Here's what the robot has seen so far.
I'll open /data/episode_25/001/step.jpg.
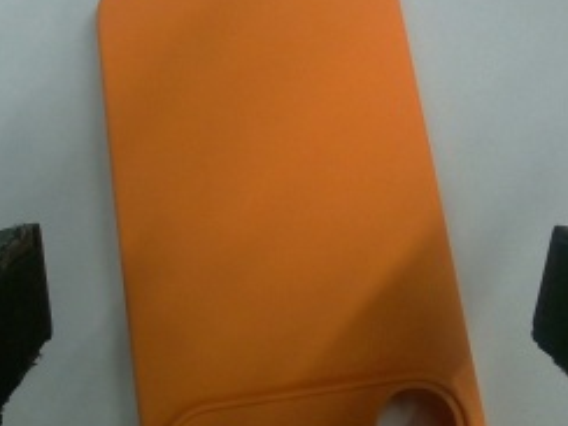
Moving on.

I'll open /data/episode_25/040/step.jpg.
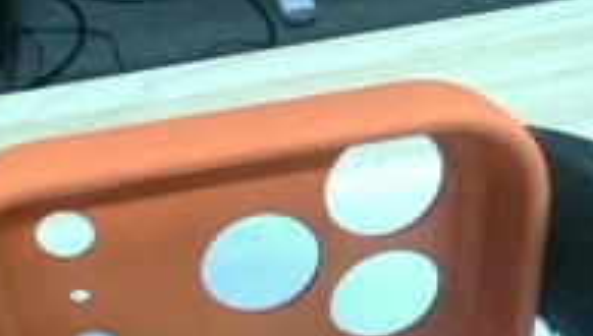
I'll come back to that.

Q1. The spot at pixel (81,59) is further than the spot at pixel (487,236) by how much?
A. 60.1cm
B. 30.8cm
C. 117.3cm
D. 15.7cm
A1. C

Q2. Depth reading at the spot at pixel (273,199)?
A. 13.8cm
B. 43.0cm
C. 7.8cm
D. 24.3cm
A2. C

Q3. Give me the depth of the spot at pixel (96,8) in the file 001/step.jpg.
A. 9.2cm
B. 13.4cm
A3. B

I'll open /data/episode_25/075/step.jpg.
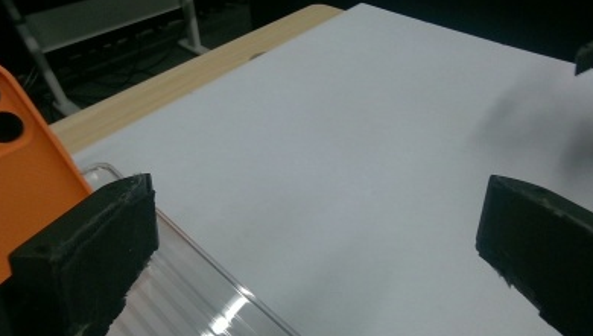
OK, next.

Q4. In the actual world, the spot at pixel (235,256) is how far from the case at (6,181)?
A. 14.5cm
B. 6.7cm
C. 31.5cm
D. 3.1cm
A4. A

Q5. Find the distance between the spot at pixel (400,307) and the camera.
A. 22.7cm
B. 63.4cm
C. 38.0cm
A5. A

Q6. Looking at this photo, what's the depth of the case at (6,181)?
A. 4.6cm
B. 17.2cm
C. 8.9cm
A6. B

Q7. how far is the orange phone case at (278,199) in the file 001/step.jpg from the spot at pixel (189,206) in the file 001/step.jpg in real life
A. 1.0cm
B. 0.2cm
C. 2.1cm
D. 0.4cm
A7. C

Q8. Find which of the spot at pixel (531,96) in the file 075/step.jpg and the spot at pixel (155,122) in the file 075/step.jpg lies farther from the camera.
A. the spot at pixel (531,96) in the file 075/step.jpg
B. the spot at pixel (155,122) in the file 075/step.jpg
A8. A

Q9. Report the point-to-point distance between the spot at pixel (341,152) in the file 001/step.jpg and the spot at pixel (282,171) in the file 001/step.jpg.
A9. 1.4cm

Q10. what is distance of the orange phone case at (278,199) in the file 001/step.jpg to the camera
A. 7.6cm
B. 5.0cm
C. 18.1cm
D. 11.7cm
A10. D

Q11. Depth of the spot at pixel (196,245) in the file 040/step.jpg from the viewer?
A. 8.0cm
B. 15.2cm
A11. A

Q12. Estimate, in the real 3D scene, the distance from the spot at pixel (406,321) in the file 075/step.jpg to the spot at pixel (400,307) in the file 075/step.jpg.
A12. 0.9cm

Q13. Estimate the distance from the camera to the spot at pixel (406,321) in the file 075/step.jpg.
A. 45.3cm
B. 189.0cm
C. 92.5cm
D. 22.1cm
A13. D

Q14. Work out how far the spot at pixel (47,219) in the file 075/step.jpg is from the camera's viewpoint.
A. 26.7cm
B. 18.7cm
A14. B

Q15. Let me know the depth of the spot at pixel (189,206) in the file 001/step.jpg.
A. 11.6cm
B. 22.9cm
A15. A

